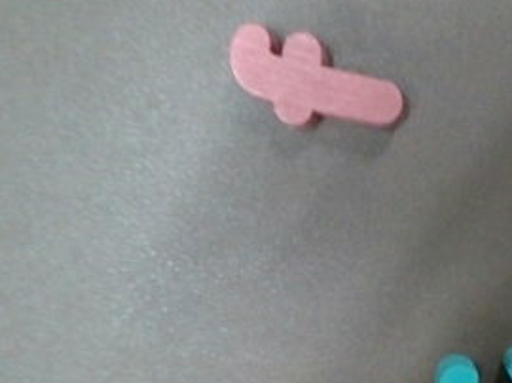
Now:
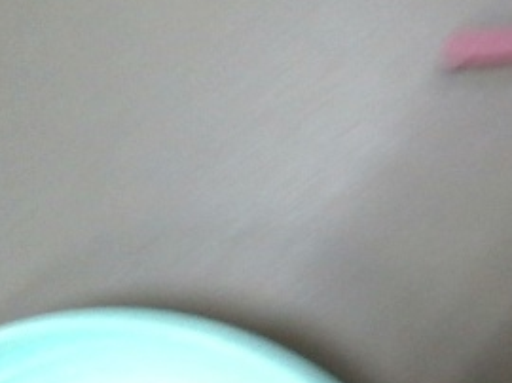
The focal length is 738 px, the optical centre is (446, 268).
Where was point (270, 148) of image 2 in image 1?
out of view
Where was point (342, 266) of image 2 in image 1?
out of view
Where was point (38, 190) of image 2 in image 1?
out of view
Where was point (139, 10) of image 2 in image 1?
out of view
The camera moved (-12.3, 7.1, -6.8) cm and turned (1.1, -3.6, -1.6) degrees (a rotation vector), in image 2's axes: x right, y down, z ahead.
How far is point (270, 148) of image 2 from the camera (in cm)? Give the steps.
In image 1: out of view, so can't triangulate
Depth ≈ 22.0 cm
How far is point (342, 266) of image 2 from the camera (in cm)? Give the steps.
In image 1: out of view, so can't triangulate
Depth ≈ 22.4 cm
